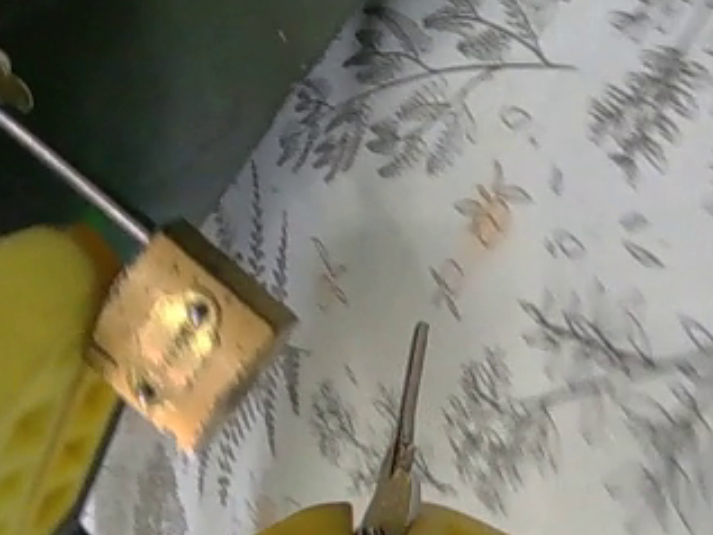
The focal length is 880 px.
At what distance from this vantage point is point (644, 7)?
11.1cm

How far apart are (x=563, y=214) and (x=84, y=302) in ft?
0.253

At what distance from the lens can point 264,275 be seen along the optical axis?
23.2 cm

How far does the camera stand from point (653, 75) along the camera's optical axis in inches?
4.33

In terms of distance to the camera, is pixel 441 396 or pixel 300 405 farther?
pixel 300 405

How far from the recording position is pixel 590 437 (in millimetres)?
121

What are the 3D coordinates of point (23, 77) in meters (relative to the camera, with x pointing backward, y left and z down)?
(-0.152, 0.058, -0.033)

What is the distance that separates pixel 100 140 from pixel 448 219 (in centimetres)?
7.5

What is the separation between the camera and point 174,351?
5.46 inches

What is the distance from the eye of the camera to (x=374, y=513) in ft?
0.289

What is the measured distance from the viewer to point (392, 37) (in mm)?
171

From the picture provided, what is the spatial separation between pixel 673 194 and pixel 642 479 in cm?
3.6

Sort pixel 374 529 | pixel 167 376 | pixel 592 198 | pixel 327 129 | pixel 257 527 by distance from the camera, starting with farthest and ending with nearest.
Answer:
1. pixel 257 527
2. pixel 327 129
3. pixel 167 376
4. pixel 592 198
5. pixel 374 529

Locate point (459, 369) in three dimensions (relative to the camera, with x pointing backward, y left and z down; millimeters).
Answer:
(-149, -17, 17)

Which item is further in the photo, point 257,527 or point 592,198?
point 257,527

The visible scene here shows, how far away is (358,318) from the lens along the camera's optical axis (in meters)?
0.183

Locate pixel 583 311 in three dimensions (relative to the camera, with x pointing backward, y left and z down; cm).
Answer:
(-12.2, -3.1, 0.6)

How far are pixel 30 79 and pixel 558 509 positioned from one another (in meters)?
0.113

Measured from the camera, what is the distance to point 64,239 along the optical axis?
14.5 centimetres

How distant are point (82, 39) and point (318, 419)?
0.321 ft

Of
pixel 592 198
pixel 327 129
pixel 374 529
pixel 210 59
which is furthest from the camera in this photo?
pixel 327 129

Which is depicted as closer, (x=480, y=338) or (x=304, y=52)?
(x=480, y=338)
